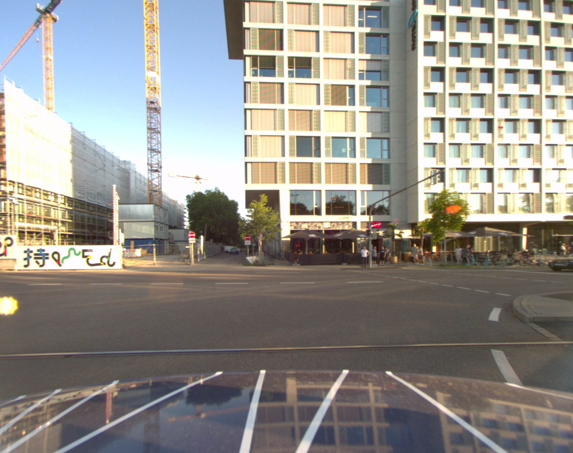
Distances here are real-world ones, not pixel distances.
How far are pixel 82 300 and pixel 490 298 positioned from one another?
1313 centimetres

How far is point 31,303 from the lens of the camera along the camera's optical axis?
22.9ft

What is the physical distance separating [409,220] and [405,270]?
13.3 metres

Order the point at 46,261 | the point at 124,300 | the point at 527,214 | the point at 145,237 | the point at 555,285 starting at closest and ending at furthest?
the point at 124,300
the point at 555,285
the point at 46,261
the point at 527,214
the point at 145,237

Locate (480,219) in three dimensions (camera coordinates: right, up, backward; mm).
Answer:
(21690, 658, -30215)

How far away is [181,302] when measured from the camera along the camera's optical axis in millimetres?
7232

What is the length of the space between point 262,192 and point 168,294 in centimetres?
2205

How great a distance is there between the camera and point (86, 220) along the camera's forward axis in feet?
138

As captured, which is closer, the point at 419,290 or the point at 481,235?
the point at 419,290

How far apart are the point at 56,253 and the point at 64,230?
81.2ft

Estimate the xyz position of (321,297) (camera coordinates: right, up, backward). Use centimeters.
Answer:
(112, -238, -815)

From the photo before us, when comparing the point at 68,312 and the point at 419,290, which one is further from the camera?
the point at 419,290

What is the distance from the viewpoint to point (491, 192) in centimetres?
3076

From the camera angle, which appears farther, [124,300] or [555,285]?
[555,285]

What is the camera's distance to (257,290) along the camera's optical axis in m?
9.56

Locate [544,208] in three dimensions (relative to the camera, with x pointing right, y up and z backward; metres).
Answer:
(29.36, 1.87, -31.64)

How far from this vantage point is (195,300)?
760cm

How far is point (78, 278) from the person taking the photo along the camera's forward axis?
13.8 metres

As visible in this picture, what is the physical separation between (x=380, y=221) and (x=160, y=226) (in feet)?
113

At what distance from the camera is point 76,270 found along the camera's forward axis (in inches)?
742

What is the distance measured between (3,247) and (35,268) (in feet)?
11.1

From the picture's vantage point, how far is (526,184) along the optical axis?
31581mm

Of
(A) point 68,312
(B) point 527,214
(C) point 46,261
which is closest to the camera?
(A) point 68,312
